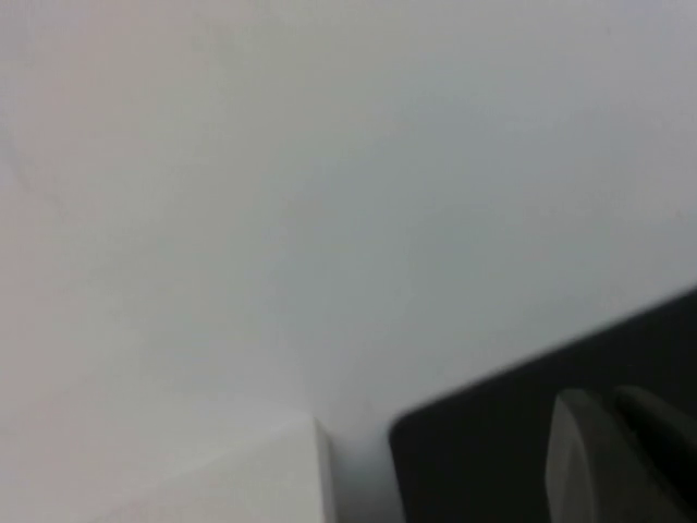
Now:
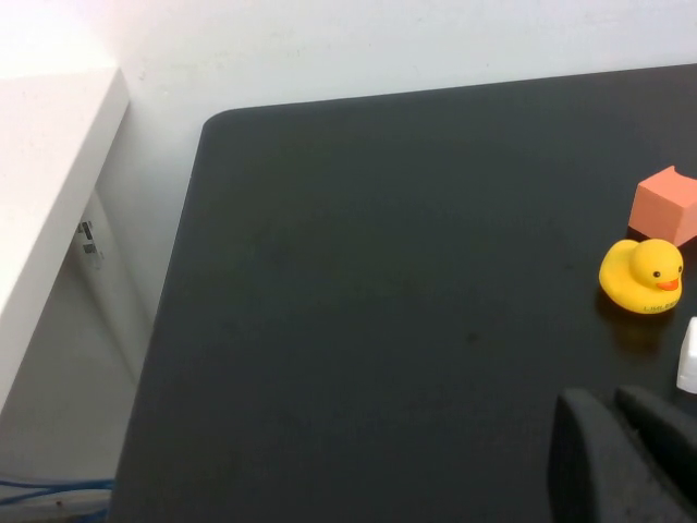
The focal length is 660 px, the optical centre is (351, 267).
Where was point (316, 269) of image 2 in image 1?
out of view
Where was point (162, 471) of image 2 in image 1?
out of view
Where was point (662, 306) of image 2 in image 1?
out of view
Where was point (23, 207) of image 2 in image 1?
out of view
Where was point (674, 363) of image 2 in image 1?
out of view
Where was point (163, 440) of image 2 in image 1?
out of view
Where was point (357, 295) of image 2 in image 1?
out of view
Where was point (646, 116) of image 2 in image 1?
out of view
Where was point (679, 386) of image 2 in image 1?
out of view
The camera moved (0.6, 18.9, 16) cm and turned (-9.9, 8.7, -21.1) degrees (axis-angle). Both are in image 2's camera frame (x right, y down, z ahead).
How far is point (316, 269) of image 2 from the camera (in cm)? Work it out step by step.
Match in image 1: out of view, so can't triangulate
Depth by eye ~ 47.4 cm
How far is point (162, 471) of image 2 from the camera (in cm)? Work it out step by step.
Match in image 1: out of view, so can't triangulate
Depth by eye ~ 36.0 cm
